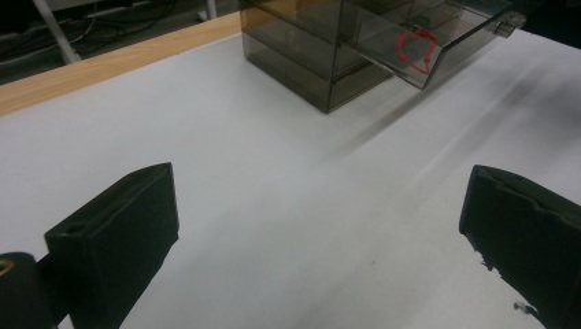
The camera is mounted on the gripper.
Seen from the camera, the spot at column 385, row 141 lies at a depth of 263 mm.
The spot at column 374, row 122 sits 279 mm from the camera.
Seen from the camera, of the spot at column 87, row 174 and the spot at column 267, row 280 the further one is the spot at column 87, row 174.
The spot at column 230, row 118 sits 277 mm from the camera.
